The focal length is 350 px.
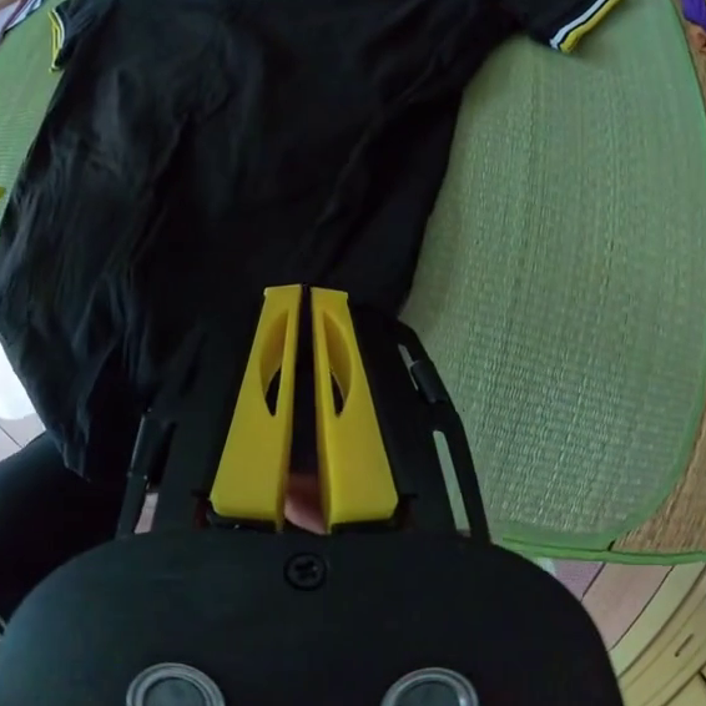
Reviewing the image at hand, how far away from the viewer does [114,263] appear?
295 millimetres

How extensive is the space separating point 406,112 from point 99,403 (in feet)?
1.32

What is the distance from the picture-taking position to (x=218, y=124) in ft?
0.91

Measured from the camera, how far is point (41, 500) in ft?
0.80

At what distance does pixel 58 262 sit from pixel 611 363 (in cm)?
58.0

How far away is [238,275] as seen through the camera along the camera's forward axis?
0.28 metres

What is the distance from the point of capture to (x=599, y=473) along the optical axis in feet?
0.87

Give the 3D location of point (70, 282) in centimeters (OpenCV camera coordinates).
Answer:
(-31.3, -6.9, 30.1)

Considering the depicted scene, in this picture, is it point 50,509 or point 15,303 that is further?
point 15,303

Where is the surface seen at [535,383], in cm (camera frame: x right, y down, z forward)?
(15.1, 2.8, 27.0)

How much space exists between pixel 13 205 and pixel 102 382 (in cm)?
32.7

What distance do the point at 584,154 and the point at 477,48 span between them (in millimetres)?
144

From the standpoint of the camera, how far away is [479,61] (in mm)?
252

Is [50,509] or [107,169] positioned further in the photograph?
[107,169]

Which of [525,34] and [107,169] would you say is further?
[107,169]

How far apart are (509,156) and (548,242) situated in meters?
0.08

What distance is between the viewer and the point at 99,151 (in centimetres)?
29.7

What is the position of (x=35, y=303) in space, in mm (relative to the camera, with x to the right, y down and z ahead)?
(-375, -45, 302)

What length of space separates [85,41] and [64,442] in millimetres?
573

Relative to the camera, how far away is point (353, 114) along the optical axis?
26.7 cm

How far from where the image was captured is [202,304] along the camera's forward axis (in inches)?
11.30
